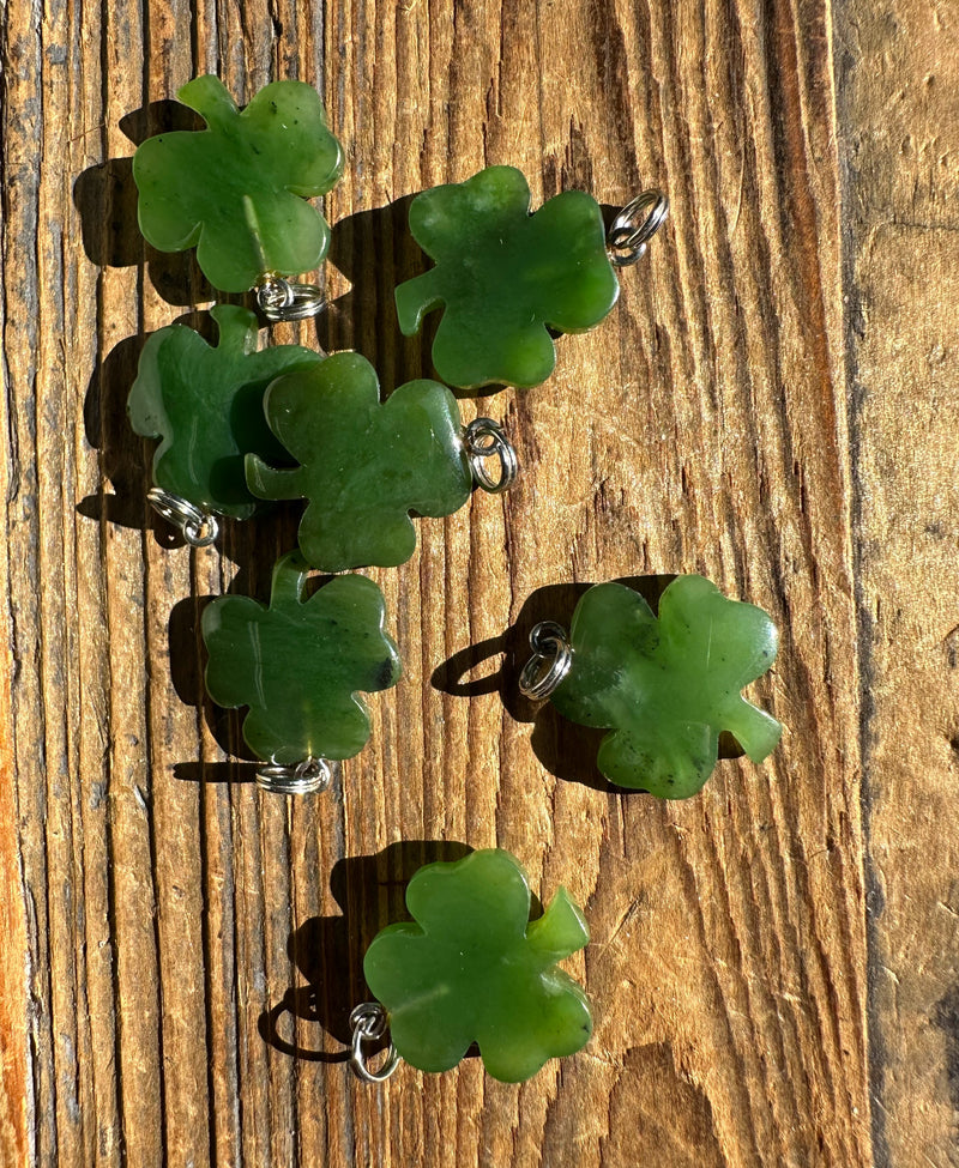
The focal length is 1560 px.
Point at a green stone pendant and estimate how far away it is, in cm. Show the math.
Position in the image: (372, 460)
Edge pixels: (252, 455), (513, 467)
Size in the image = √((513 − 252)² + (467 − 455)²) = 261 px
Real size ≈ 2.5 cm
Distance from the camera = focal length × real size / size in the image = 1560 × 2.5 / 261 = 14.9 cm
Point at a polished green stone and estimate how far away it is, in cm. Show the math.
Position in the image: (481, 970)
Edge pixels: (414, 877), (543, 1061)
Size in the image = √((543 − 414)² + (1061 − 877)²) = 225 px
Real size ≈ 2.2 cm
Distance from the camera = focal length × real size / size in the image = 1560 × 2.2 / 225 = 15.3 cm
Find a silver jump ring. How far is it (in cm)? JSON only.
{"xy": [369, 1033], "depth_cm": 15.6}
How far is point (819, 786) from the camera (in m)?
0.153
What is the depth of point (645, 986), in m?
0.156
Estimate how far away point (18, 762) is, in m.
0.159
